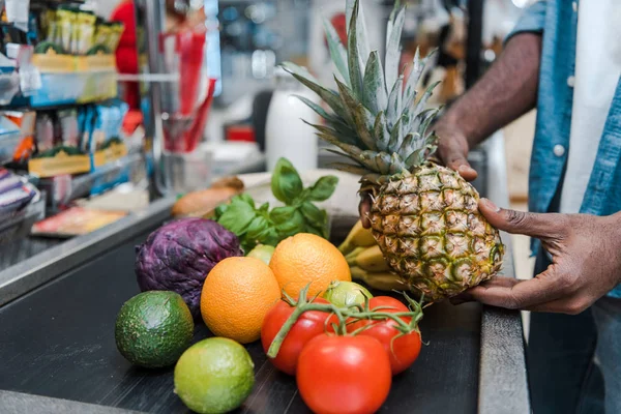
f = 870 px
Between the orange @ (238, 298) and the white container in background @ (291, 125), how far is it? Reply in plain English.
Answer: I'd say 71.8 cm.
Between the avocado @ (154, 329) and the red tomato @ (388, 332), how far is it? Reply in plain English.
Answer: I'd say 22.5 cm.
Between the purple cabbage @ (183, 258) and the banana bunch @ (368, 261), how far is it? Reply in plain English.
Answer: I'd say 23.9 cm.
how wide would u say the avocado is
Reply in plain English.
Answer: That'd be about 7.5 cm.
